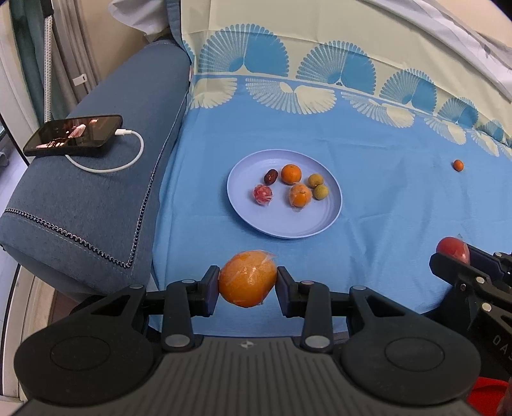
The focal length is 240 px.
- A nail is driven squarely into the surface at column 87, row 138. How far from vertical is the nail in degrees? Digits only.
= 9
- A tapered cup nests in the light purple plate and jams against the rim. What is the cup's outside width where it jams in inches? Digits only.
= 7.4
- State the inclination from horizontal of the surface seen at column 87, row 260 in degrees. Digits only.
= 58
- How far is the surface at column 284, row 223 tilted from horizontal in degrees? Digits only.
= 2
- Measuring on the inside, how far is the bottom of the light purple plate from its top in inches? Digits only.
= 0.8
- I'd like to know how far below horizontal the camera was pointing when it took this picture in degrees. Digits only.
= 54
